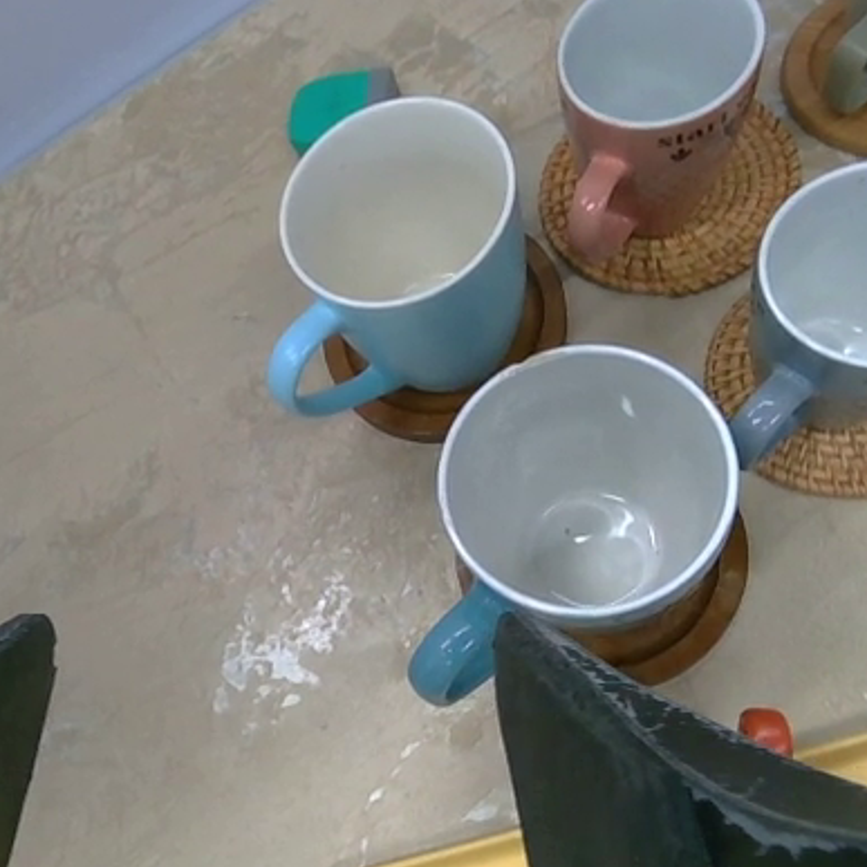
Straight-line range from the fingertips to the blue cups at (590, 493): 22 cm.
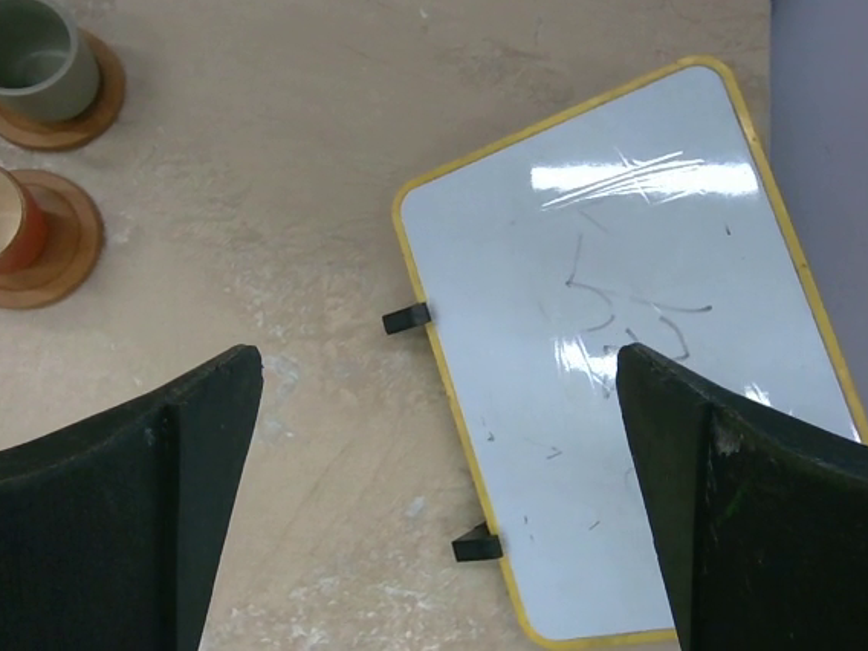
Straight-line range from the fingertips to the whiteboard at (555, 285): 21 cm.
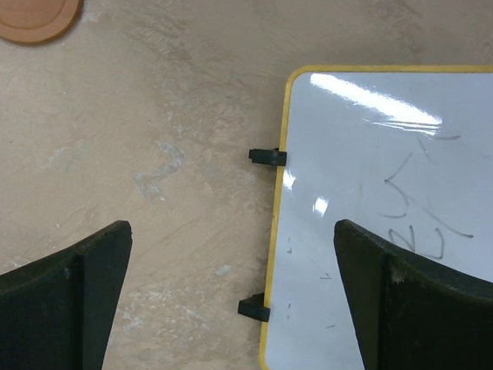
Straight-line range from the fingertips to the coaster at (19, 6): 27 cm.
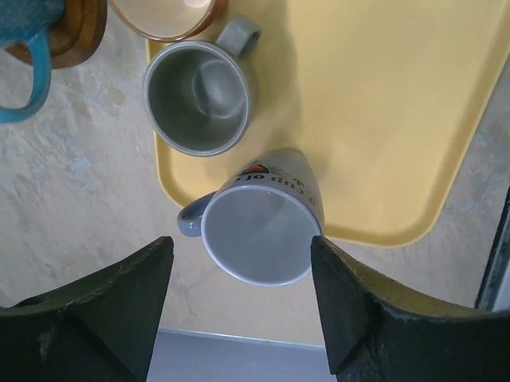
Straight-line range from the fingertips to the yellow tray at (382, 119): 14 cm.
